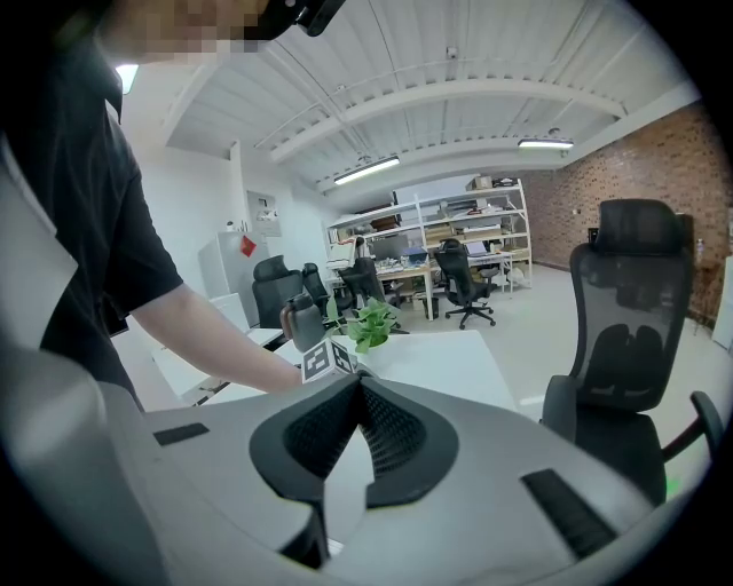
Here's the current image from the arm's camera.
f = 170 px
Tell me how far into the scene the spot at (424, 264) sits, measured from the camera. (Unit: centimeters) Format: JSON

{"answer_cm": 231.3}

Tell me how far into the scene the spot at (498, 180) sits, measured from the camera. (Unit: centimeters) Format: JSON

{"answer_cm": 213.4}

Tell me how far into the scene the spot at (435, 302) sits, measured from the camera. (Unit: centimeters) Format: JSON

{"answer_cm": 225.0}

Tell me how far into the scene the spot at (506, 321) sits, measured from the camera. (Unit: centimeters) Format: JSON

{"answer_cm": 170.7}

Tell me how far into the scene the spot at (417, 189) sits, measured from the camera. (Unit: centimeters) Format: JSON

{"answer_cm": 405.9}

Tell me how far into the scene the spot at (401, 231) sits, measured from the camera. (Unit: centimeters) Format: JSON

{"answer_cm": 311.3}

